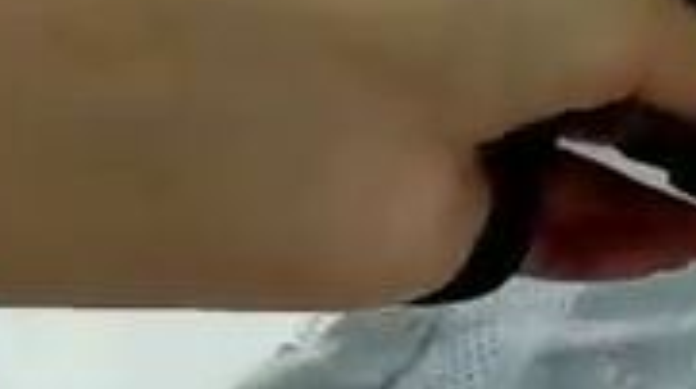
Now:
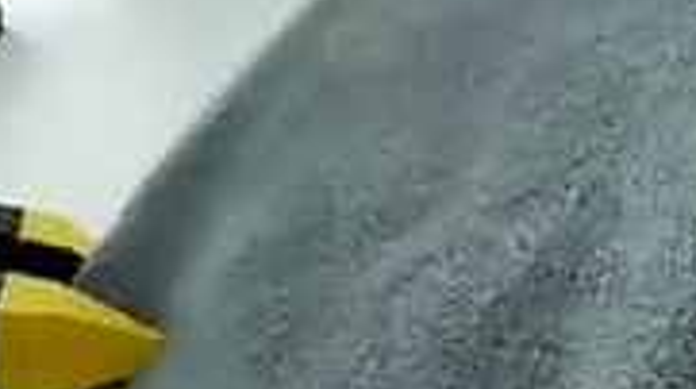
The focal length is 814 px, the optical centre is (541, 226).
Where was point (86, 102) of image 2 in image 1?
[49, 355]
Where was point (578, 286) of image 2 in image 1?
out of view
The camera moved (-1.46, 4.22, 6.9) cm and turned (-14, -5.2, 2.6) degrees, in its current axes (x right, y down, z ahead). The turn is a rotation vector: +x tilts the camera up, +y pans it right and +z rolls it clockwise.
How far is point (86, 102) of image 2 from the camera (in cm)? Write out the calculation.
Match in image 1: (49, 355)
Lens distortion: too large to triangulate
Estimated depth ≈ 32.5 cm
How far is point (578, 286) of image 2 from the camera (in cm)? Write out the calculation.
Match in image 1: out of view, so can't triangulate
Estimated depth ≈ 16.2 cm
